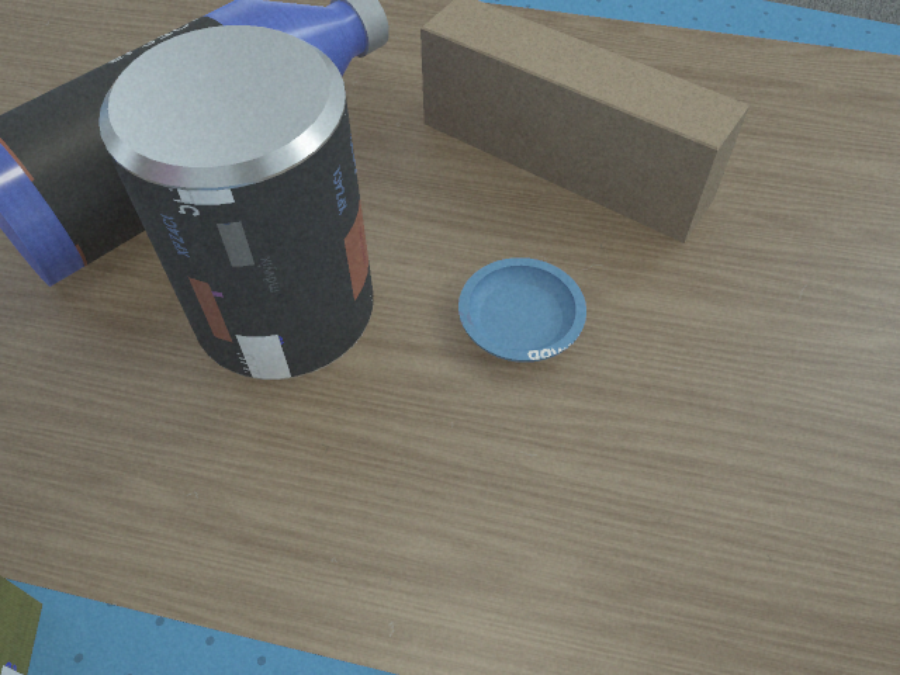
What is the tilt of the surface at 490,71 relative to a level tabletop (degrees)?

90°

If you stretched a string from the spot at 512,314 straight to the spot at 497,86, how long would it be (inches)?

4 inches

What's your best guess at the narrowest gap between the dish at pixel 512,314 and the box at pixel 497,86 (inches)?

2 inches

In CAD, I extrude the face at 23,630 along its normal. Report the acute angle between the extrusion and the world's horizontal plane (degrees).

0°

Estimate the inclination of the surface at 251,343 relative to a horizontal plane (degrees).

90°

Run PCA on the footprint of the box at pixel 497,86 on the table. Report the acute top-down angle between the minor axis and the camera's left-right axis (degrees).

55°

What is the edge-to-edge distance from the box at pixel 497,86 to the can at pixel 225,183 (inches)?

3 inches

